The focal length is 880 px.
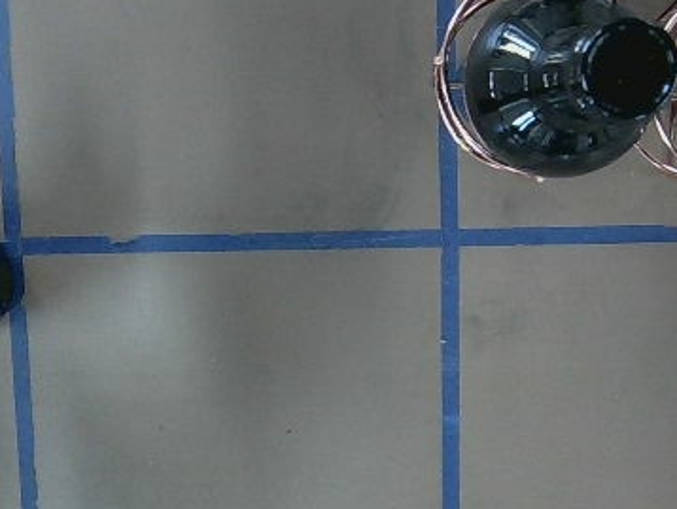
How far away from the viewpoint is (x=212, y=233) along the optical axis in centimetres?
50.0

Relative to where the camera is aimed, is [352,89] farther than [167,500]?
No

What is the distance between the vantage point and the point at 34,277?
51.2cm

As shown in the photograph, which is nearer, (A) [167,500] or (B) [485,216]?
(B) [485,216]

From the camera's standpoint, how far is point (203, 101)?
0.49 meters

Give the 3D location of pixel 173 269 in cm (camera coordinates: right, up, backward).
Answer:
(-9.3, -0.9, -50.4)

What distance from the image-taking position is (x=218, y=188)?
49.6 centimetres

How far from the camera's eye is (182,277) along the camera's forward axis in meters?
0.50

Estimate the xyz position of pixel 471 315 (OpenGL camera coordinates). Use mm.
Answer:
(75, -34, -493)

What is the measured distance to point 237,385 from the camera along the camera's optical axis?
0.51 m

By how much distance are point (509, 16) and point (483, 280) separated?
0.660ft

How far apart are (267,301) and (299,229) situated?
0.147 ft

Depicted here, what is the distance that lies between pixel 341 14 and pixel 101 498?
0.31m

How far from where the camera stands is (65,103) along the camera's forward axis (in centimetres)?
49.8

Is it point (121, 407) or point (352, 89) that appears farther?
point (121, 407)

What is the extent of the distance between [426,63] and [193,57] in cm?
12.8

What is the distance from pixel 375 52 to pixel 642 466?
0.914 ft

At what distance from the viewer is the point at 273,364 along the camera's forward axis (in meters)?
0.51

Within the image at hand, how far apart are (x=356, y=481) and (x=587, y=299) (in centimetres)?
16.8

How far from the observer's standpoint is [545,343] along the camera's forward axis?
491 mm

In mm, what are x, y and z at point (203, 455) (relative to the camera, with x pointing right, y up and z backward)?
(-78, -116, -515)
